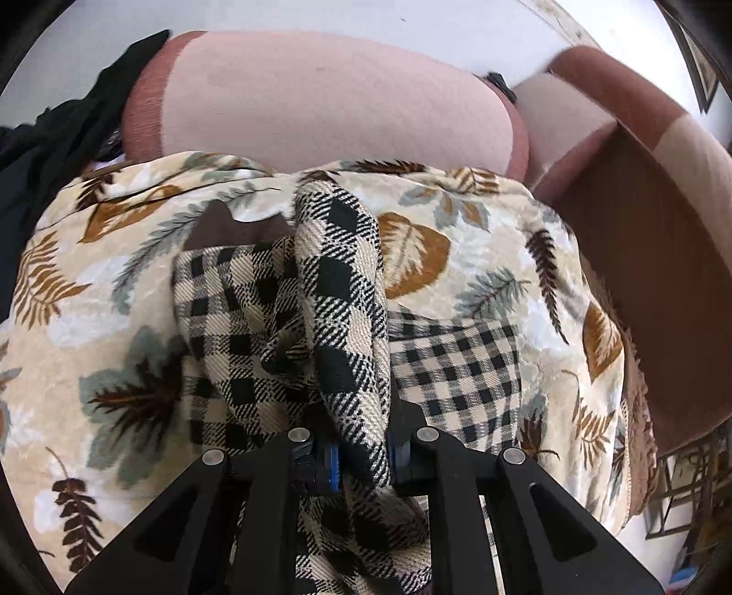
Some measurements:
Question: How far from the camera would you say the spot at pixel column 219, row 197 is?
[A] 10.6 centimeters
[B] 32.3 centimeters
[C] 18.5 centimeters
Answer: B

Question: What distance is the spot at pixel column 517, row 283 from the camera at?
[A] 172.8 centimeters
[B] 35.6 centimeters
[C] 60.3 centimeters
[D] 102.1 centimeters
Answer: B

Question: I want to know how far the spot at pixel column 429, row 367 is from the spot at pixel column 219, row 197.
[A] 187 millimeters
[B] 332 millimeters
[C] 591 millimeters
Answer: B

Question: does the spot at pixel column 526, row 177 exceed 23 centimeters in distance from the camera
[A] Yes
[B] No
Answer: A

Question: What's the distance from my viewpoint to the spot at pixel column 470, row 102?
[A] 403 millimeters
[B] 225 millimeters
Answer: A

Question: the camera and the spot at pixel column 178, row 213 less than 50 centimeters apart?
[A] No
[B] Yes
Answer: B

